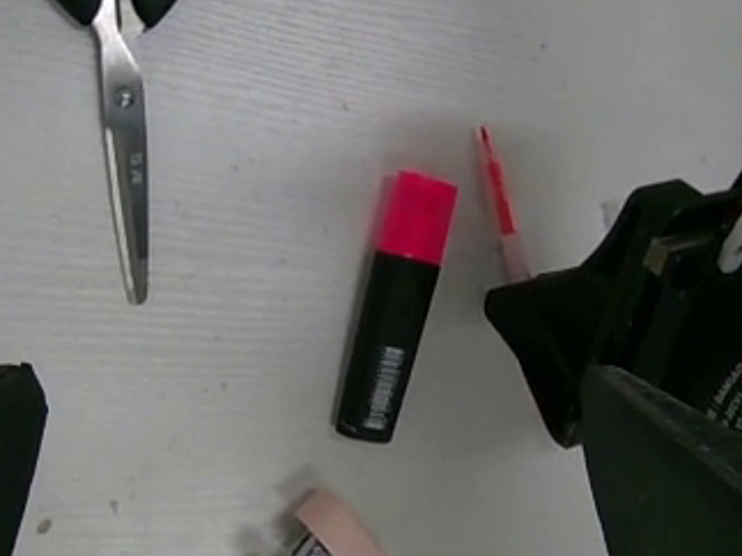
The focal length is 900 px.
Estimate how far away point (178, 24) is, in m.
0.315
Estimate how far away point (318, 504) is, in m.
0.337
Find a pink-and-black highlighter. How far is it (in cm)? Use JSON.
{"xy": [416, 214], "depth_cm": 34.2}
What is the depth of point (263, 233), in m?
0.335
